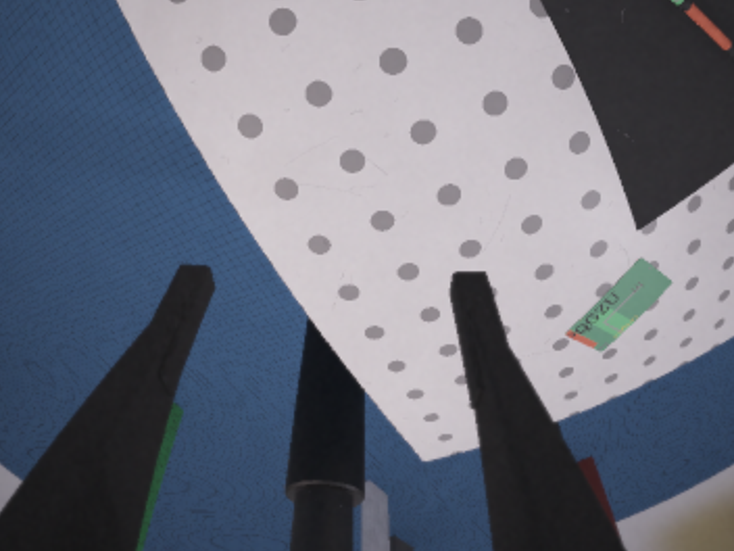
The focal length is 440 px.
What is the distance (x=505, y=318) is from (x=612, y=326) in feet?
0.329

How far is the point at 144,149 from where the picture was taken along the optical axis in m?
1.054

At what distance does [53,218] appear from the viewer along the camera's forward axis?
3.924ft

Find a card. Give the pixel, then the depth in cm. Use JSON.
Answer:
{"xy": [620, 305], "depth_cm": 30.8}

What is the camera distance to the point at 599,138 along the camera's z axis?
0.736 ft

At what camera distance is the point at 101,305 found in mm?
1426

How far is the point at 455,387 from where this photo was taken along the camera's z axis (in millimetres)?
360

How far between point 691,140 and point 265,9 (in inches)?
10.69

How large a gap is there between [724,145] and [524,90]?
0.165m

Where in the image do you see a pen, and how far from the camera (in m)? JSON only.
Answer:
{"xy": [695, 15], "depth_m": 0.167}

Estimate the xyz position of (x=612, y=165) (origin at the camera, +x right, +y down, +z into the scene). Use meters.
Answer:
(0.151, -0.062, 0.235)

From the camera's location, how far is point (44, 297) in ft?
4.671

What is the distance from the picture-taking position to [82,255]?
50.64 inches

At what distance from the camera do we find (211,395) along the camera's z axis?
1.714 m

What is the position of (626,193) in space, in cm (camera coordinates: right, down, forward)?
(16.8, -4.7, 24.6)

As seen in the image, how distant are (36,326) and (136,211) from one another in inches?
36.93
